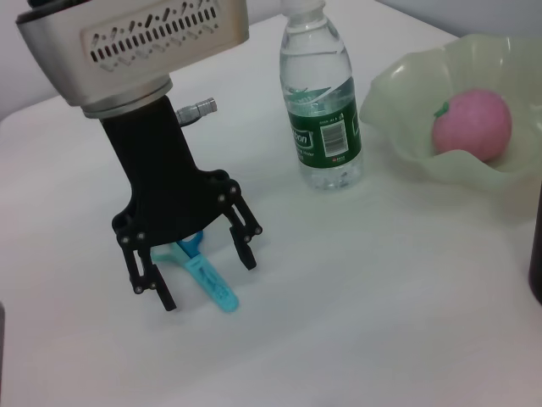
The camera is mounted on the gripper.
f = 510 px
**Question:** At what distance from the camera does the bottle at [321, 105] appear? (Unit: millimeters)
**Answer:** Somewhere near 413 mm.

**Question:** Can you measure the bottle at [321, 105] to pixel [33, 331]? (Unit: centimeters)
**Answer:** It comes to 29.4 cm.

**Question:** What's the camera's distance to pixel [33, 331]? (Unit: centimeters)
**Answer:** Somewhere near 41.5 cm.

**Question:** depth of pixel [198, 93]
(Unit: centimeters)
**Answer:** Around 68.6 cm.

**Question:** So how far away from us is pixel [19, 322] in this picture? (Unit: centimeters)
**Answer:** Depth: 42.6 cm.

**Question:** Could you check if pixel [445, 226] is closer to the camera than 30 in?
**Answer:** yes

